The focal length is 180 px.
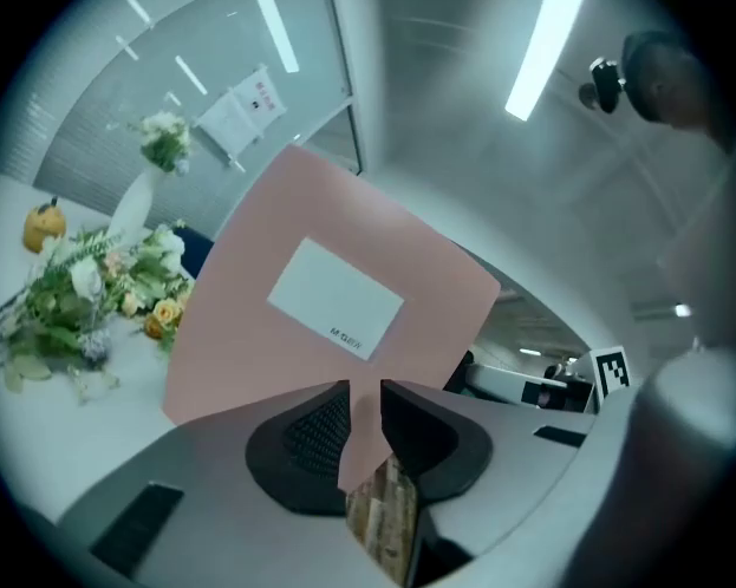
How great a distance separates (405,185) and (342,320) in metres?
2.51

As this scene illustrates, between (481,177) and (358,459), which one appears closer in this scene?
(358,459)

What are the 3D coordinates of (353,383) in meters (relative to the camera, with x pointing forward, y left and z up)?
(0.133, 0.011, -0.071)

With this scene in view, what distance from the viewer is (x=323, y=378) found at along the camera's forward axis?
0.13 metres

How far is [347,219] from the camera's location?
0.428 feet

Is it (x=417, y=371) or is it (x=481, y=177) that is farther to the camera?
(x=481, y=177)

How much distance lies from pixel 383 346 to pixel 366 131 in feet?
7.33

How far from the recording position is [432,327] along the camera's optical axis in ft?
0.46

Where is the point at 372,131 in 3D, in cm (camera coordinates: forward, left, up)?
(157.2, -6.2, 179.7)

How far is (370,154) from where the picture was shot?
1.83 meters

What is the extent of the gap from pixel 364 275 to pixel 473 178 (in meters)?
2.88

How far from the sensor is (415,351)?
0.14m

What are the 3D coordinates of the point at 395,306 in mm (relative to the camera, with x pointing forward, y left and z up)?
(135, -21, -10)

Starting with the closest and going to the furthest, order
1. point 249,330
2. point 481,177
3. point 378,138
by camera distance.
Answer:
point 249,330
point 378,138
point 481,177

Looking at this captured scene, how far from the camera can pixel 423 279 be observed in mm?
138

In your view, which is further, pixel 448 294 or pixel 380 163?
pixel 380 163

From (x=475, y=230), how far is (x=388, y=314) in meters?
2.40

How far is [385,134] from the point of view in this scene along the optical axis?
177.5 centimetres

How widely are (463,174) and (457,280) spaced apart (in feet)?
9.31

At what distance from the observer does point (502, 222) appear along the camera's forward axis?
1946 millimetres

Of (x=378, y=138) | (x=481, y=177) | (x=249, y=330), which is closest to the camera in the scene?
(x=249, y=330)

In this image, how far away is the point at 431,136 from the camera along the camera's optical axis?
204.0 centimetres

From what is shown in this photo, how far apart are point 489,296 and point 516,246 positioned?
102.77 inches
